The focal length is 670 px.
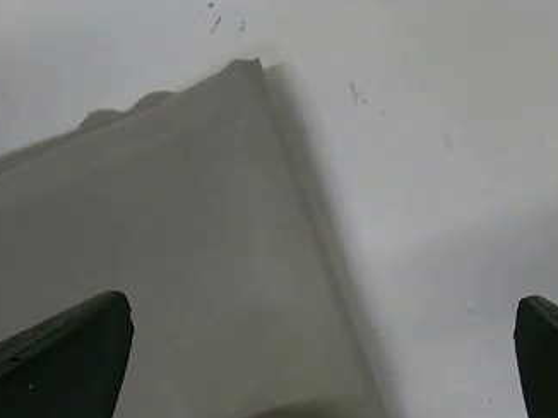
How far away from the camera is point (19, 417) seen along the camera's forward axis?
10.6cm

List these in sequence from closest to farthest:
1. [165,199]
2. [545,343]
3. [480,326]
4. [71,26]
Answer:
[545,343] < [480,326] < [165,199] < [71,26]

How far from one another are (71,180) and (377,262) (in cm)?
16.3

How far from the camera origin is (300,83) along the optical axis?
36.0cm

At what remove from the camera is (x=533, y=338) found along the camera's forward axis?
0.129 metres

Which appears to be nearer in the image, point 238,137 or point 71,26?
point 238,137

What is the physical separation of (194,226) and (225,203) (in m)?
0.020

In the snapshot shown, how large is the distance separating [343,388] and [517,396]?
0.087m

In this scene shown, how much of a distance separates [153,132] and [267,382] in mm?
140

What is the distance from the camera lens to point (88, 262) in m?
0.362

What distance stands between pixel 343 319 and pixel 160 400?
10.4 cm

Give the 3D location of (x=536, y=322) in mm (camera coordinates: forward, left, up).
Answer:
(127, -50, -22)

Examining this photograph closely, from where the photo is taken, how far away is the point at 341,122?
35.3cm

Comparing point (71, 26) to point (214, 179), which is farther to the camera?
point (71, 26)

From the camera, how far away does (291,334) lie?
338 mm

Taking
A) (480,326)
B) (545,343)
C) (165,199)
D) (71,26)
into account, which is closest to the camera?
(545,343)

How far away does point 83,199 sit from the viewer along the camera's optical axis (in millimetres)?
358

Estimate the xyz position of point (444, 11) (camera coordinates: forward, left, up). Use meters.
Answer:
(0.347, -0.087, 0.104)

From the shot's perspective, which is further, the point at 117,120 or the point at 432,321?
the point at 117,120

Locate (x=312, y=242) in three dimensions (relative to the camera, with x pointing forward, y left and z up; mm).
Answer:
(337, -17, -17)

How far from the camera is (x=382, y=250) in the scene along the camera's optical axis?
343mm

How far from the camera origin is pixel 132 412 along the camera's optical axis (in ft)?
1.161

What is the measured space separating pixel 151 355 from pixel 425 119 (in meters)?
0.187
